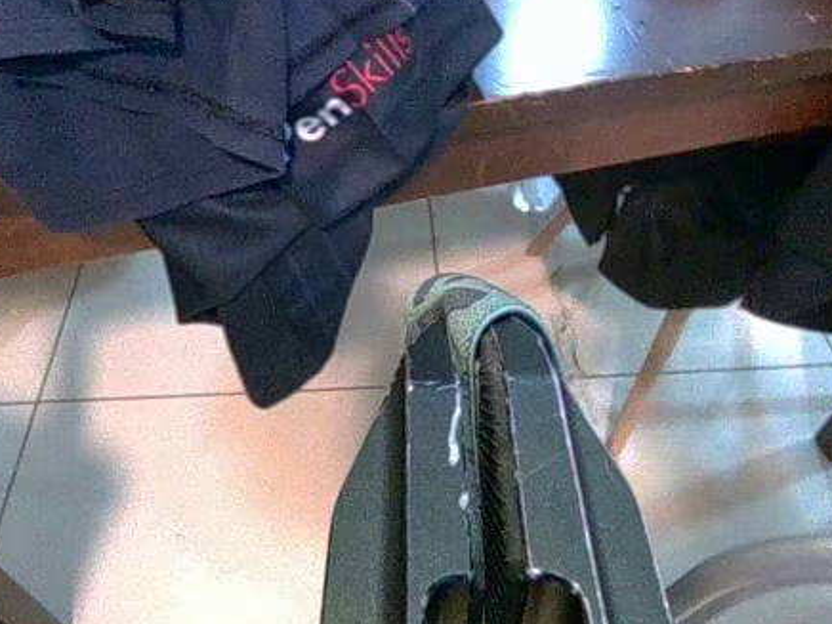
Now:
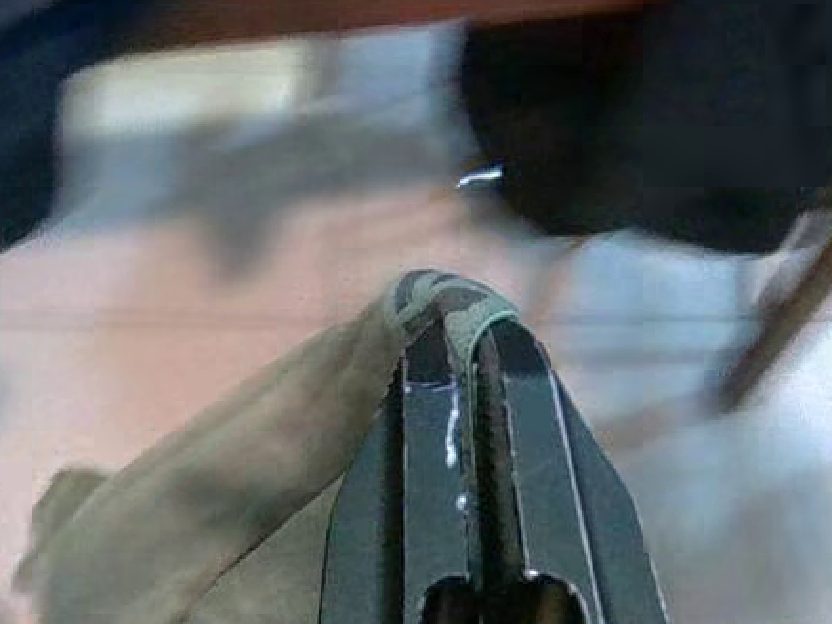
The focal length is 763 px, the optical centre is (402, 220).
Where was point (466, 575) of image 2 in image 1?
on the gripper
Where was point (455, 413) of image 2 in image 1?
on the gripper
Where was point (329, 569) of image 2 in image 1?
on the gripper
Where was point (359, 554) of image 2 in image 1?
on the gripper
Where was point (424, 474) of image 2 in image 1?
on the gripper
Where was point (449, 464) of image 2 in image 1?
on the gripper
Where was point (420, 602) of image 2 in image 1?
on the gripper
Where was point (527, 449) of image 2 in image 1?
on the gripper
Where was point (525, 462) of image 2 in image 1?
on the gripper
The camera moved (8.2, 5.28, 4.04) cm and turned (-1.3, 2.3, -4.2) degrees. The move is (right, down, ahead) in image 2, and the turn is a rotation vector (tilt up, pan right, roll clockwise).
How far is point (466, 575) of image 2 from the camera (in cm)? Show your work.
Match in image 1: it moves with the camera, so can't triangulate
Depth by eye ≈ 6.7 cm
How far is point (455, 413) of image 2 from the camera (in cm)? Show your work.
Match in image 1: it moves with the camera, so can't triangulate
Depth by eye ≈ 8.2 cm
